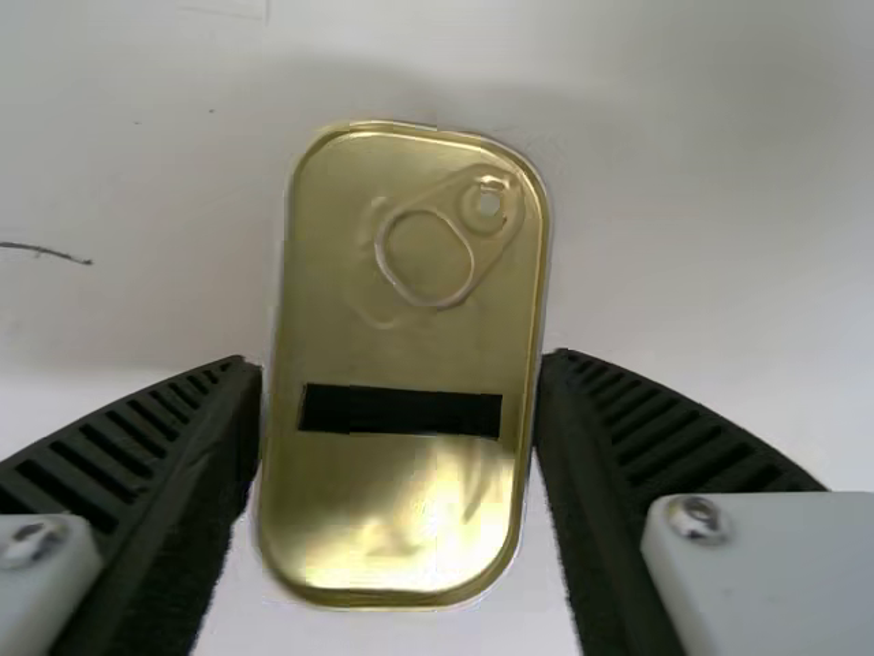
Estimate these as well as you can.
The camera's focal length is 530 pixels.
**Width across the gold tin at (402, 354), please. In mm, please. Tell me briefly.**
For the gold tin at (402, 354), the width is 56 mm.

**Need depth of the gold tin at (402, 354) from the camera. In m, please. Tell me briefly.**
The estimated depth of the gold tin at (402, 354) from the camera is 0.11 m.

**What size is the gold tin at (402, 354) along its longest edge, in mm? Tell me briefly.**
The estimated length of the gold tin at (402, 354) is 103 mm.

